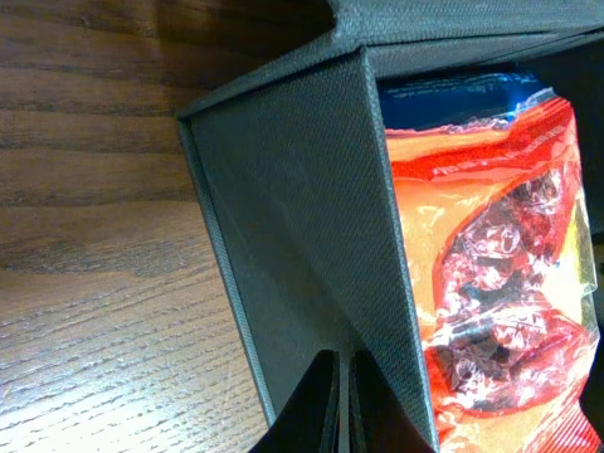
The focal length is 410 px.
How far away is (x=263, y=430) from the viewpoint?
157mm

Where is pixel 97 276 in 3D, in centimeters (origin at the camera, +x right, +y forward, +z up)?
(-5.7, 12.1, -1.4)

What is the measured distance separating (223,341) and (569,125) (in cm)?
14.0

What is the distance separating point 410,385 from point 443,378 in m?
0.031

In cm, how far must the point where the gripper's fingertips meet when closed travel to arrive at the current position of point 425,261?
3.5

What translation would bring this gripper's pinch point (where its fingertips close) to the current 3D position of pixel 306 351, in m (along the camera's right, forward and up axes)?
(-0.007, 0.021, -0.002)

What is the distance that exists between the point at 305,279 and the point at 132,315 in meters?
0.058

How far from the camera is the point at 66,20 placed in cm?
11.2

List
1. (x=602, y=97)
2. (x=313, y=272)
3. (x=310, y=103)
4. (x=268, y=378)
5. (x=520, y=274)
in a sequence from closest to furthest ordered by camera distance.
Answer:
(x=310, y=103)
(x=313, y=272)
(x=520, y=274)
(x=268, y=378)
(x=602, y=97)

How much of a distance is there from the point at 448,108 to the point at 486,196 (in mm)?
28

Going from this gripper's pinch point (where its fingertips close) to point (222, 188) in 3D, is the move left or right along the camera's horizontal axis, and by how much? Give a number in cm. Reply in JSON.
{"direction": "left", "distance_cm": 3.2}

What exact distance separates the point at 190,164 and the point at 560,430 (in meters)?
0.167

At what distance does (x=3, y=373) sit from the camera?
0.363 feet

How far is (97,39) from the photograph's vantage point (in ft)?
0.382

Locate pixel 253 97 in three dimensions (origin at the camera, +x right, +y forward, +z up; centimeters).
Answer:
(-1.1, 9.4, 2.9)

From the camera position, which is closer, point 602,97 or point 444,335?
point 444,335

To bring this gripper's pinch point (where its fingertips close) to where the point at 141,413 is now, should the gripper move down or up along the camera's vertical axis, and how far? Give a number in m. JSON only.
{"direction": "down", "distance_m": 0.024}

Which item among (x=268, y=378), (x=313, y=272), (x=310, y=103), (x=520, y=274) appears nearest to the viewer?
(x=310, y=103)

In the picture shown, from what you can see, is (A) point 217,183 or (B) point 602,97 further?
(B) point 602,97

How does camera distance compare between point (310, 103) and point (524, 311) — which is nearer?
point (310, 103)

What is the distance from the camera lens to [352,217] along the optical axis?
0.080 metres

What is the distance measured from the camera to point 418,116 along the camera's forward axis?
11.0cm

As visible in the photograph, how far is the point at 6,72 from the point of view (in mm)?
107

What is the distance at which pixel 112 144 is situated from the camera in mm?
121

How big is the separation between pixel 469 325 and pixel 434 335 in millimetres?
14

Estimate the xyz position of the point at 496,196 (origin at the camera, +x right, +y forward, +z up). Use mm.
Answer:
(55, 110, 8)

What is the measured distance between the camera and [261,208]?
11.0 cm
